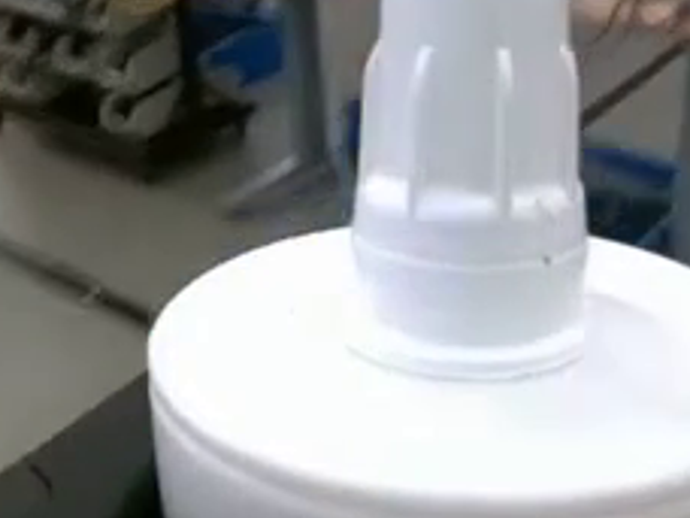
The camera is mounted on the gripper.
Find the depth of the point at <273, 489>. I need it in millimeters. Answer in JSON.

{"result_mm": 64}

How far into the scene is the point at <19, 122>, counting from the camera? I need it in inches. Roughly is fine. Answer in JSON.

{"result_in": 133}

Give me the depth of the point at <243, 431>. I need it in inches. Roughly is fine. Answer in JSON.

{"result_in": 3}

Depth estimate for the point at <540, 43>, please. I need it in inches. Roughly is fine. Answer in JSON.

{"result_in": 3}

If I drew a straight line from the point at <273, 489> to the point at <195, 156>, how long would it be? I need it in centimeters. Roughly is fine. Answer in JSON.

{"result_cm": 319}

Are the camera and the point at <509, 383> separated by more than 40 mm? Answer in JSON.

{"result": true}

